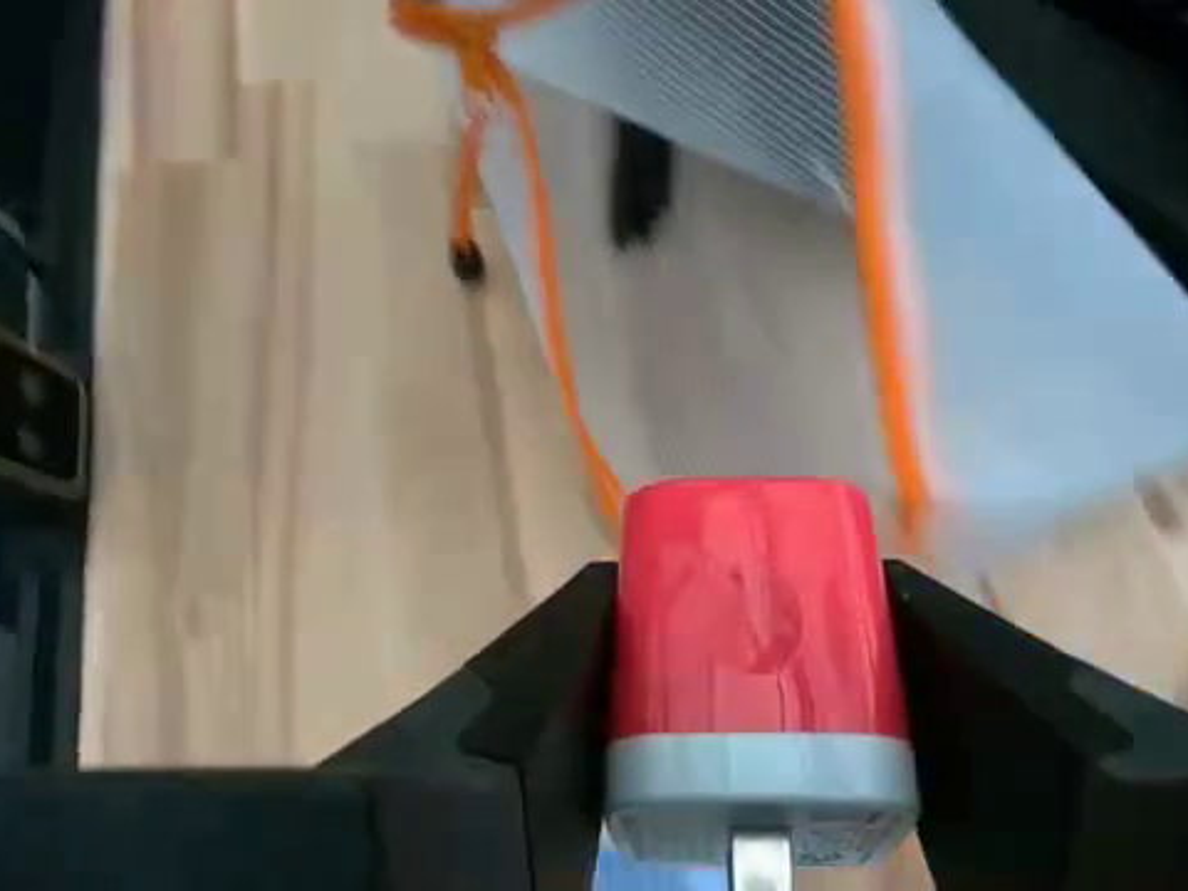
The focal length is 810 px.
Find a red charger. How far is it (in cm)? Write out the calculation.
Location: (761, 746)
Opposite edges: (617, 673), (897, 673)
Size in the image = 897 - 617 = 280 px
True size ≈ 2.9 cm
Depth = focal length · true size / size in the image = 810 · 2.9 / 280 = 8.4 cm
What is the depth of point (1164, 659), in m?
0.272
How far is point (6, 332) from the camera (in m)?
0.248
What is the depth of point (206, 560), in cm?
26.8
